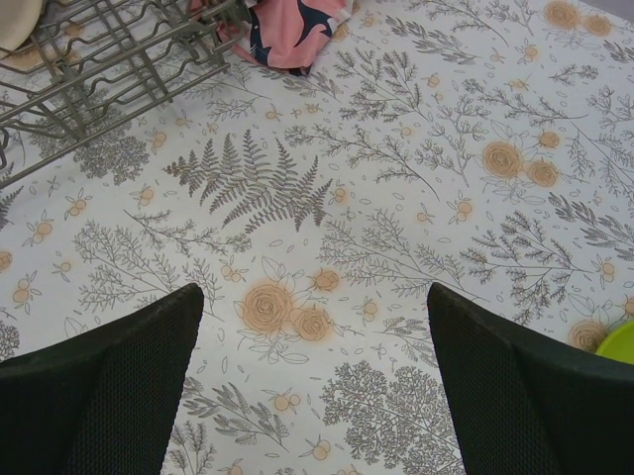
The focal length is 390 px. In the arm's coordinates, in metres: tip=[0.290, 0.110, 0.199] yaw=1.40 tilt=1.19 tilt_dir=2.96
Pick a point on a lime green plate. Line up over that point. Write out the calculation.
Lime green plate: pixel (617, 346)
Spot straight below the gripper: (311, 333)
Gap right in the image ≈ 0.254 m
Gap up in the image ≈ -0.011 m
Image right, in the arm's axes = (cos(yaw), sin(yaw)) = (cos(1.40), sin(1.40)) = (0.170, 0.985)
Image up, in the arm's axes = (-sin(yaw), cos(yaw)) = (-0.985, 0.170)
Move = gap right × image right + gap up × image up = 0.254 × (0.170, 0.985) + (-0.011) × (-0.985, 0.170) = (0.054, 0.248) m
New position = tip + move = (0.290, 0.110) + (0.054, 0.248) = (0.344, 0.358) m
Length of the move = √(0.054² + 0.248²) = 0.254 m
Already lined up (within 0.02 m)? 0.254 ≥ 0.02, so no
